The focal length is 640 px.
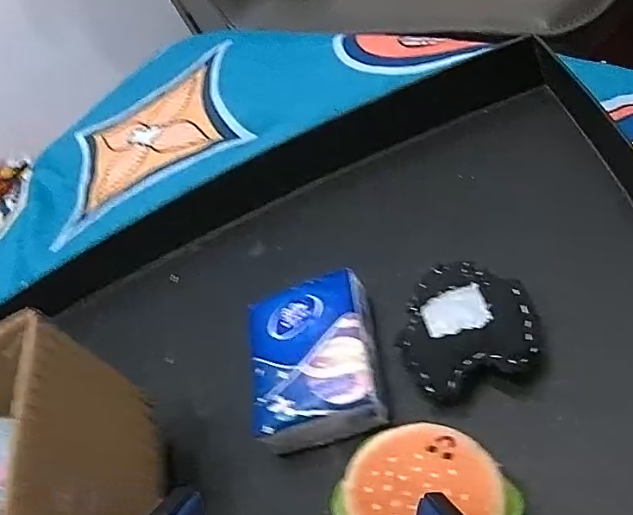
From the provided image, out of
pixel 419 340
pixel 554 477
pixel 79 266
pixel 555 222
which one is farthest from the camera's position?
pixel 79 266

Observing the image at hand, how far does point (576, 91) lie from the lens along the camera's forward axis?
0.278 meters

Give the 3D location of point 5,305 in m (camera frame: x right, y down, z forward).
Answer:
(-0.204, 0.027, 0.389)

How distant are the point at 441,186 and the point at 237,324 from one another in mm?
120

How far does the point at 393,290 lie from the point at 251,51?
12.86 inches

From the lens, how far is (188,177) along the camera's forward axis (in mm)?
448

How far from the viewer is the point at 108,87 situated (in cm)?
151.9

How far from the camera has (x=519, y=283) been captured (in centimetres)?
24.3

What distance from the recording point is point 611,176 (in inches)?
10.55

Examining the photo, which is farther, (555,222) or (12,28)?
(12,28)

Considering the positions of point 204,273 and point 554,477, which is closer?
point 554,477

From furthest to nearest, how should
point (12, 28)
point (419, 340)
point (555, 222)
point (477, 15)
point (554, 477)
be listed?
point (12, 28)
point (477, 15)
point (555, 222)
point (419, 340)
point (554, 477)

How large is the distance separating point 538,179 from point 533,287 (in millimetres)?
62

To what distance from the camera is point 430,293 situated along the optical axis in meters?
0.259

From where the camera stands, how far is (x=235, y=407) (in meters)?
0.278

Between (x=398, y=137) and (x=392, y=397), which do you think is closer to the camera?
(x=392, y=397)

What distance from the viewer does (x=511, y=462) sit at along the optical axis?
0.676 feet

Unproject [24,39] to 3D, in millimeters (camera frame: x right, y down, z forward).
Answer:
(-674, -532, 1346)

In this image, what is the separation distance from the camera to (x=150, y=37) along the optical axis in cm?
156.4

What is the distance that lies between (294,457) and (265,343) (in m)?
0.049

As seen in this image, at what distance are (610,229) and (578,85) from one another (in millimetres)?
70

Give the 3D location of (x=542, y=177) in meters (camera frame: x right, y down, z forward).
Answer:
(0.104, -0.039, 0.286)

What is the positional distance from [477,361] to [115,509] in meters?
0.140
